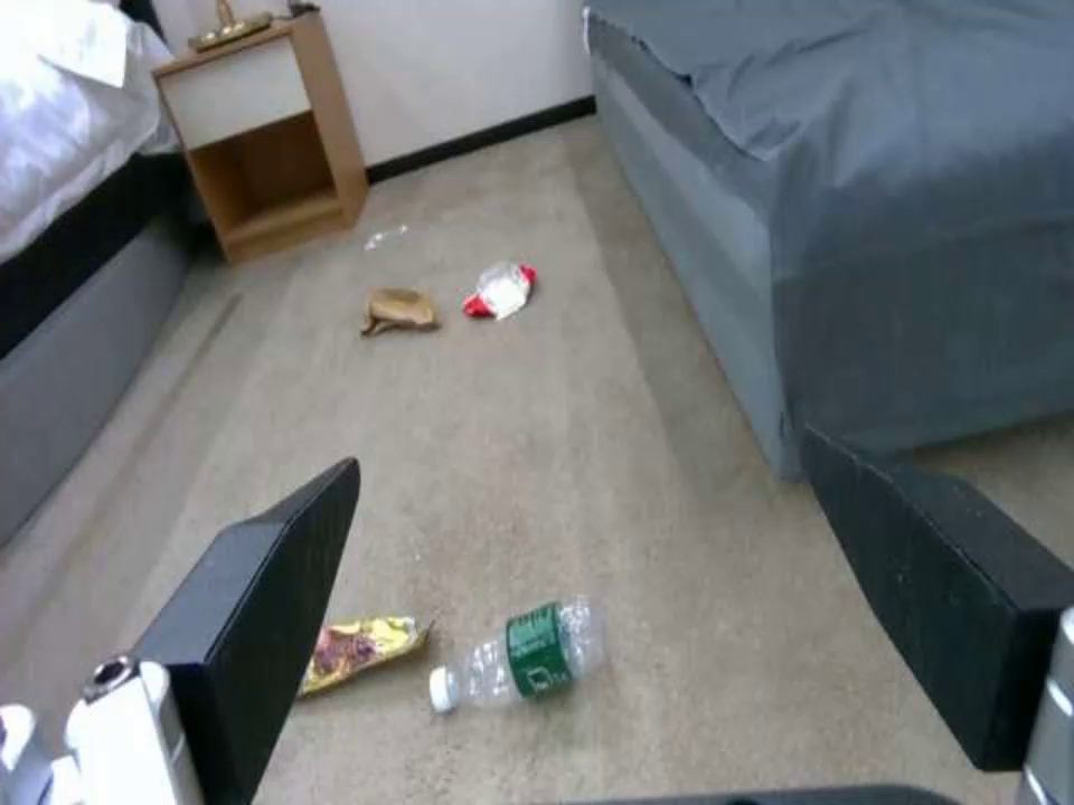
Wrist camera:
Input: What size is the red-and-white wrapper at (500, 291) along its longest edge? Report lengths in cm. Roughly is fine.
Output: 12
Input: Distance between the tan paper wad and the red-and-white wrapper at (500, 291) please
Report lengths in cm. Roughly is fine.
Output: 21
Input: What is the distance between the yellow-brown snack wrapper at (358, 649) and the green label, measured point to point? Report lengths in cm. Roughly is fine.
Output: 22
Input: distance camera the yellow-brown snack wrapper at (358, 649)
Report lengths in cm. Roughly is fine.
Output: 63
